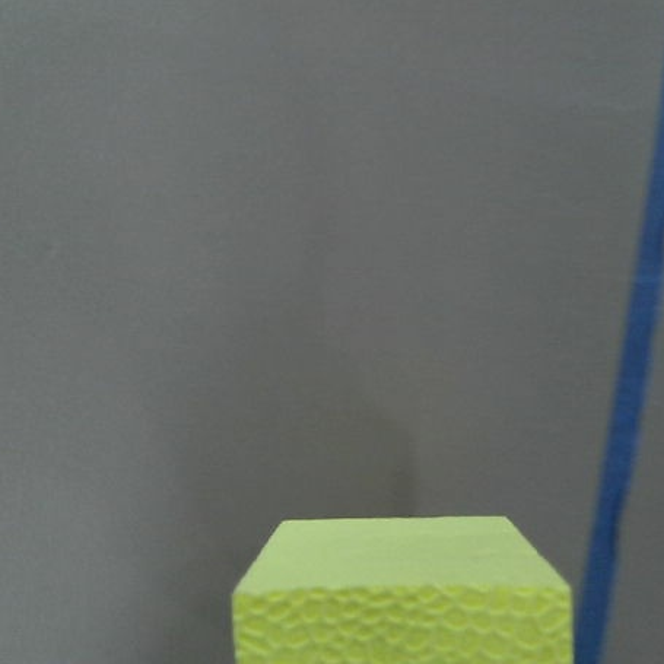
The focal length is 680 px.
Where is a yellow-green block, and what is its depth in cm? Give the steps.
Position in the image: (402, 599)
Endpoints: (234, 590), (571, 590)
Span in the image = 571 - 234 = 337 px
True span ~ 6.3 cm
Distance from the camera = focal length * true span / span in the image = 680 * 6.3 / 337 = 12.7 cm
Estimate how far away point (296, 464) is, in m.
0.224
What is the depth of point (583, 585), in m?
0.219
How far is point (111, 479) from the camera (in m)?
0.224
